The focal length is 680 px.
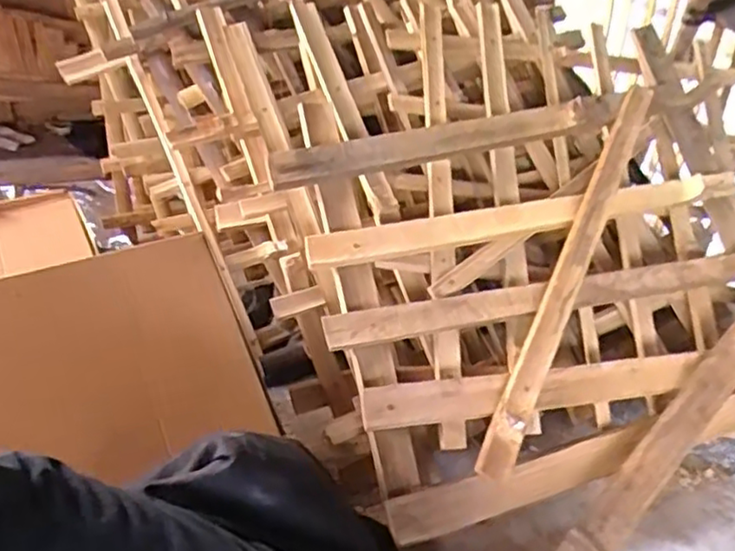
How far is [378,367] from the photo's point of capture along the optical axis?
642 mm

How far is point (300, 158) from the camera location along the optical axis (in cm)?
68.2

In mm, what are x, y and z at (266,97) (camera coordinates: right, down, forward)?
(-110, -195, 744)

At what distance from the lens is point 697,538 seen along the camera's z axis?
2.056ft

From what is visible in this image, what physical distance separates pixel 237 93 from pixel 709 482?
63.8cm

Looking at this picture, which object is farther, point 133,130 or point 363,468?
point 133,130

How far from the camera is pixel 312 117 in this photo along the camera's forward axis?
0.71m

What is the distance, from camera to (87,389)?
62.7 cm

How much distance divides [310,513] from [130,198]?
2.376 feet

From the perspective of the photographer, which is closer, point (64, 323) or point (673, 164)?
point (64, 323)

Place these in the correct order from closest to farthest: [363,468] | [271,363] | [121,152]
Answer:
[363,468] → [271,363] → [121,152]

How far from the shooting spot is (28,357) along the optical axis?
1.968 ft

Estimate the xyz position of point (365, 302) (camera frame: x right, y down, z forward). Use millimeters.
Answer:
(-2, 26, 660)

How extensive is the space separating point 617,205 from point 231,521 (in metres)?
0.54

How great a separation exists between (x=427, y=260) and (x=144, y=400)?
0.31 metres

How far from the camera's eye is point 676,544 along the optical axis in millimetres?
622

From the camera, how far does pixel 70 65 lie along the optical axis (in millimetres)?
819

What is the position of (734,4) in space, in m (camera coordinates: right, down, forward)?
(0.872, -0.644, 1.618)

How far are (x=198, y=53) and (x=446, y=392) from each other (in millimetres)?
493

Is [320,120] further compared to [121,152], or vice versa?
[121,152]

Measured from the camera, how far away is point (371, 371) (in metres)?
0.64

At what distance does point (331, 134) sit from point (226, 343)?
0.798 ft

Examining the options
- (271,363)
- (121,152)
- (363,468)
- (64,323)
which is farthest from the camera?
(121,152)
